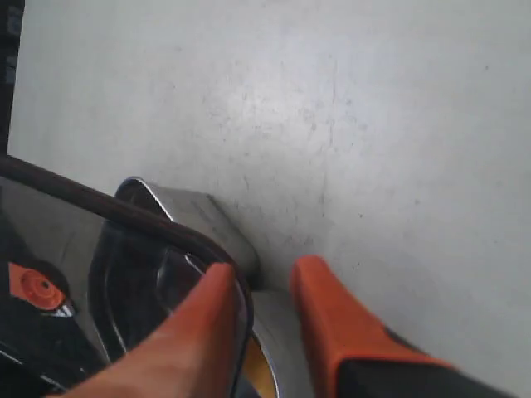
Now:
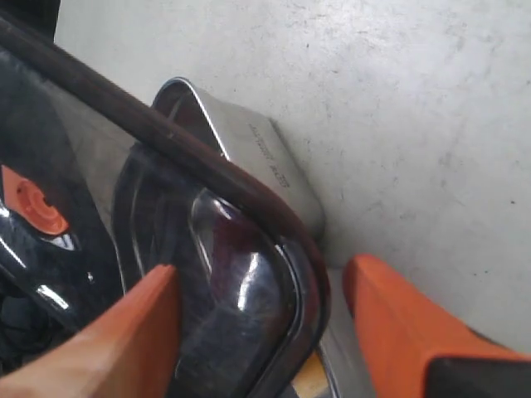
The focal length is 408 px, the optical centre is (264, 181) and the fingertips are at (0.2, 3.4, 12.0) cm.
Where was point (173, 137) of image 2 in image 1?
[136, 214]
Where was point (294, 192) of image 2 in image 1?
[232, 243]
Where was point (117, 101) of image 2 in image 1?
[94, 198]
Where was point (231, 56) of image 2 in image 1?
[170, 154]
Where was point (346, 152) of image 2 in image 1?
[263, 207]
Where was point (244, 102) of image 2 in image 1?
[185, 186]
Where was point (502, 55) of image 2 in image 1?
[336, 131]
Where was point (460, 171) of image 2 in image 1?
[330, 204]
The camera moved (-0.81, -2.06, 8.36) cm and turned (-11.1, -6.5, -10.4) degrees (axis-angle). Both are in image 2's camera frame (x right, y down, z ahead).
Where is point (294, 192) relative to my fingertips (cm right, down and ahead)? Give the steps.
Same point in image 1: (232, 243)
Lens distortion: small
Corrected for the turn = (232, 243) rotated by (11.1, 6.5, 10.4) degrees = (275, 161)
Parallax in y = 161 - 192 = -31 px
Pixels from centre = 161 - 181 = -20 px
Depth = (focal length * move down - pixels from centre * move ahead) / parallax = (408 * (-2.06) - (-20) * 8.36) / (-31) = (-840.48 - (-167.2)) / (-31) = -673.28 / (-31) = 21.7 cm
Right of the camera = (x - centre x) * depth / focal length = (294 - 264) * 21.7 / 408 = 1.6 cm
Down from the camera = (y - centre y) * depth / focal length = (192 - 181) * 21.7 / 408 = 0.6 cm
Offset = (right, down, depth) - fingertips = (1.6, 0.6, 21.7) - (0.2, 3.4, 12.0) = (1.4, -2.8, 9.7) cm
If I closed now, would that point be between the fingertips? no
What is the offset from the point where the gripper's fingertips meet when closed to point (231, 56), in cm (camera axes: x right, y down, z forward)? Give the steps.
Same point in image 1: (170, 154)
Lens distortion: small
Corrected for the turn = (170, 154) rotated by (11.1, 6.5, 10.4) degrees = (229, 61)
Parallax in y = 61 - 56 = 5 px, too small to triangulate
Estimated depth ≈ 30.7 cm
Right of the camera = (x - centre x) * depth / focal length = (231 - 264) * 30.7 / 408 = -2.5 cm
Down from the camera = (y - centre y) * depth / focal length = (56 - 181) * 30.7 / 408 = -9.4 cm
Offset = (right, down, depth) - fingertips = (-2.5, -9.4, 30.7) - (0.2, 3.4, 12.0) = (-2.7, -12.8, 18.7) cm
If I closed now, would that point be between the fingertips? no
